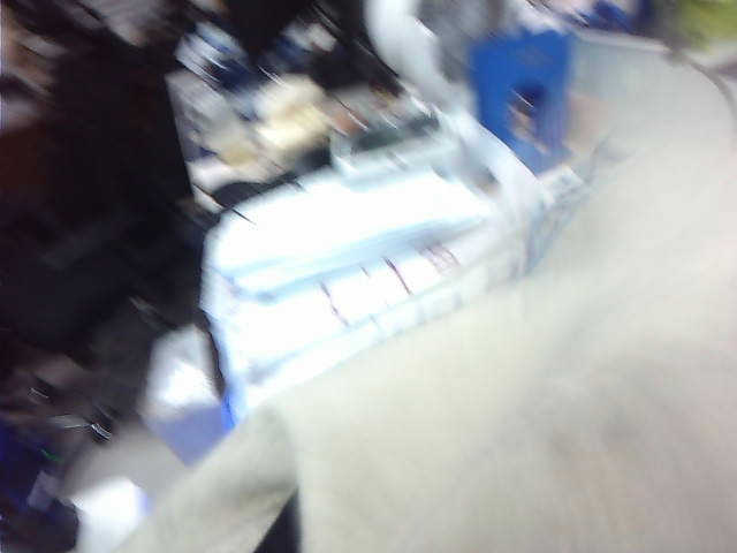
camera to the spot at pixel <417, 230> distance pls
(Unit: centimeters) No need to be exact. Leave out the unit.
67

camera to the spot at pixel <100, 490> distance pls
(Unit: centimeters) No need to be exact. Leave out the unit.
56

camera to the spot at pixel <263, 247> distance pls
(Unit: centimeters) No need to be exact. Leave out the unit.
71

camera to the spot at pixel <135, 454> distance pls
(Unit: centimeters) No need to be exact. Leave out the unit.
155

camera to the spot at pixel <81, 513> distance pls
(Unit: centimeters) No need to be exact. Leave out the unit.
54

